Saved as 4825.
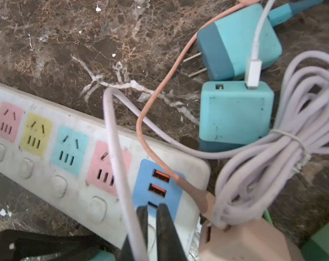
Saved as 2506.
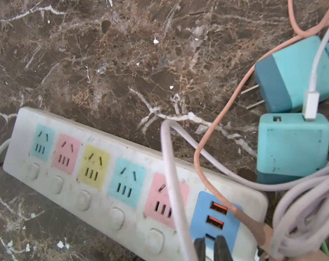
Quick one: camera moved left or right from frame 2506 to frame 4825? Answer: Right.
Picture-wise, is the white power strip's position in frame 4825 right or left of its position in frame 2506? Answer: Left.
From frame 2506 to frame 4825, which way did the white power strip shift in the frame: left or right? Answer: Left.
